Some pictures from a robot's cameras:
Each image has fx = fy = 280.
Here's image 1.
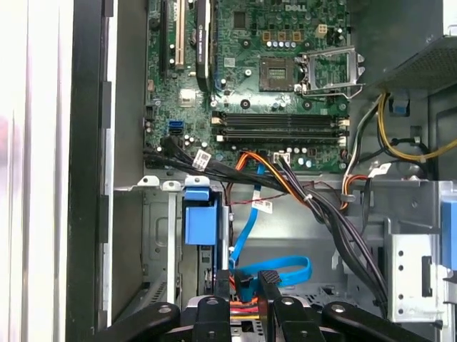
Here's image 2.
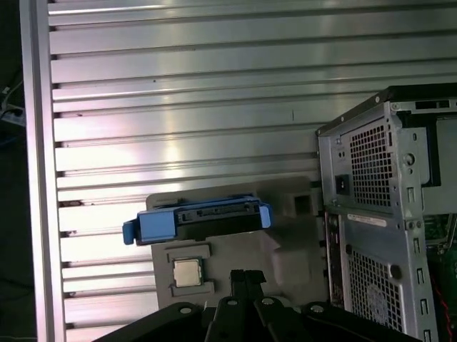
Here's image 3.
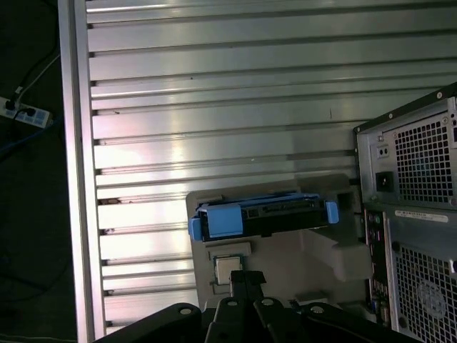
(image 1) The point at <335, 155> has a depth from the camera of 0.342 meters.
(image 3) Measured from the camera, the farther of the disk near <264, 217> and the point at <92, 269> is the point at <92, 269>.
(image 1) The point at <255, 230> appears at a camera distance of 0.355 meters.
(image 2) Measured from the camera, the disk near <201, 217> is 0.222 meters away.
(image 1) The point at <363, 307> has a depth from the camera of 0.308 meters.
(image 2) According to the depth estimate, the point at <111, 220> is 0.374 meters from the camera.
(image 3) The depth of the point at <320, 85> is 0.388 meters.
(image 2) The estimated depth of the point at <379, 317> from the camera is 0.252 meters.
